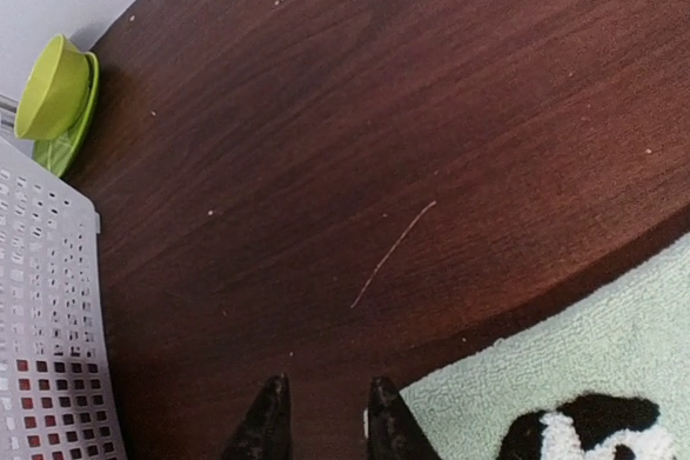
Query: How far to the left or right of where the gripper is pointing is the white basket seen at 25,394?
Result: 16.0 cm to the left.
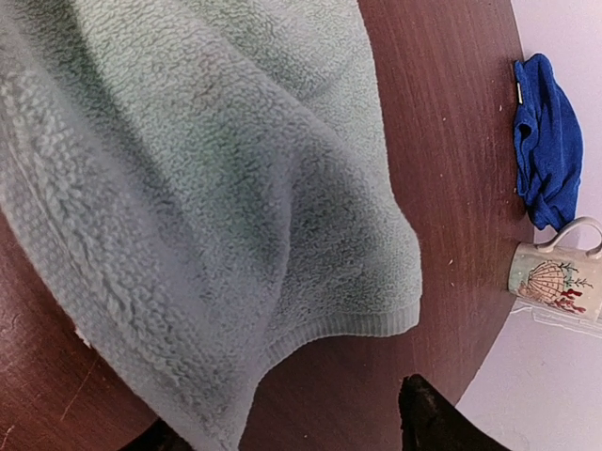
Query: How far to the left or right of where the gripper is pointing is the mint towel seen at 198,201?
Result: 3.4 cm to the left.
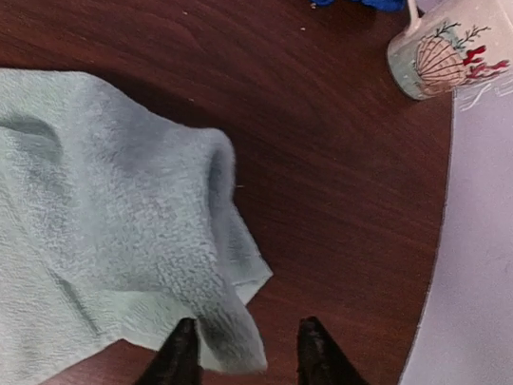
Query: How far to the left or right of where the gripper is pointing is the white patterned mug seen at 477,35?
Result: 18.4 cm to the right.
